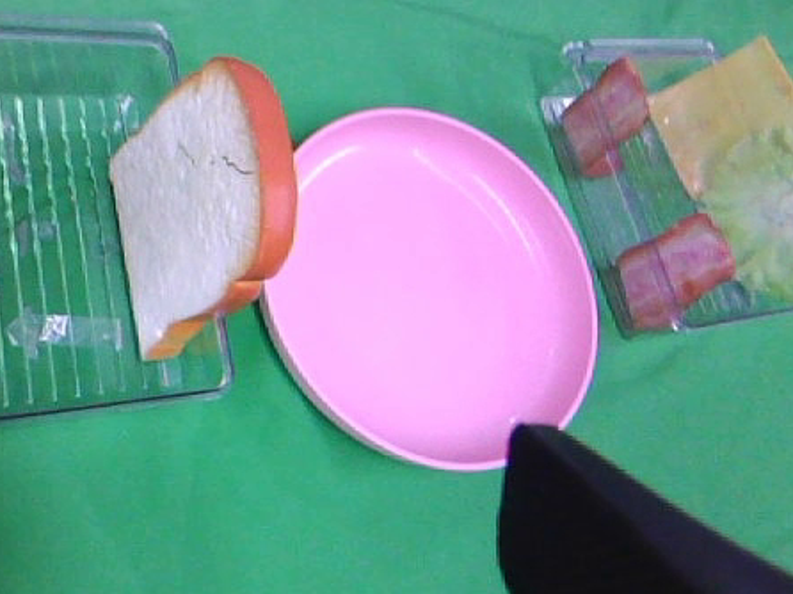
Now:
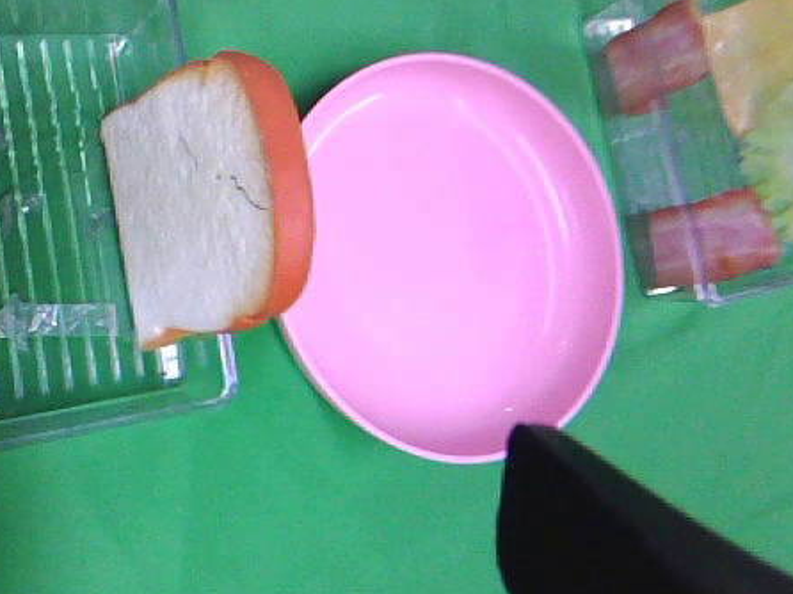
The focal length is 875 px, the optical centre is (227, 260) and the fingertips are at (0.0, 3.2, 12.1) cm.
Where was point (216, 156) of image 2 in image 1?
[210, 146]
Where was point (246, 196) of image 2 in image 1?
[236, 168]
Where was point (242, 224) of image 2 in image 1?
[233, 196]
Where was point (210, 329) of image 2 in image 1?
[207, 308]
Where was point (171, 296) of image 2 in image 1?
[171, 292]
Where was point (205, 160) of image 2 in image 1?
[200, 155]
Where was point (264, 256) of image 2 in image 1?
[252, 215]
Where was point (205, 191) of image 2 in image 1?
[201, 181]
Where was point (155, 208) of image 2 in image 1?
[157, 219]
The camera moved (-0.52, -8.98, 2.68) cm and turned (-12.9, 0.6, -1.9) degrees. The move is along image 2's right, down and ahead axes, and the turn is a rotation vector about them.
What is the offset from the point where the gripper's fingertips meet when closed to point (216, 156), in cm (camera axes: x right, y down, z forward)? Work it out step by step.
In image 1: (210, 146)
Lens distortion: small
With the camera's turn undone = (210, 146) rotated by (12.9, -0.6, 1.9) degrees = (207, -65)
Parallax in y = -65 - 156 = -221 px
Pixels from centre = -65 - 260 = -325 px
Depth = (focal length * move down - pixels from centre * move ahead) / parallax = (875 * (-8.98) - (-325) * 2.68) / (-221) = (-7857.5 - (-871)) / (-221) = -6986.5 / (-221) = 31.6 cm
Right of the camera = (x - centre x) * depth / focal length = (216 - 227) * 31.6 / 875 = -0.4 cm
Down from the camera = (y - centre y) * depth / focal length = (156 - 260) * 31.6 / 875 = -3.8 cm
From the fingertips = (right, down, depth) - fingertips = (-0.4, -3.8, 31.6) - (0.0, 3.2, 12.1) = (-0.4, -7.0, 19.5) cm
Between the fingers? no
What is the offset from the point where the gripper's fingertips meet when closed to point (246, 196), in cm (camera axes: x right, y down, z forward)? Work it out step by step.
In image 1: (236, 168)
Lens distortion: small
With the camera's turn undone = (236, 168) rotated by (12.9, -0.6, 1.9) degrees = (234, -39)
Parallax in y = -39 - 196 = -235 px
Pixels from centre = -39 - 260 = -299 px
Depth = (focal length * move down - pixels from centre * move ahead) / parallax = (875 * (-8.98) - (-299) * 2.68) / (-235) = (-7857.5 - (-801.32)) / (-235) = -7056.18 / (-235) = 30.0 cm
Right of the camera = (x - centre x) * depth / focal length = (246 - 227) * 30.0 / 875 = 0.7 cm
Down from the camera = (y - centre y) * depth / focal length = (196 - 260) * 30.0 / 875 = -2.2 cm
From the fingertips = (right, down, depth) - fingertips = (0.7, -2.2, 30.0) - (0.0, 3.2, 12.1) = (0.7, -5.4, 17.9) cm
Between the fingers? no
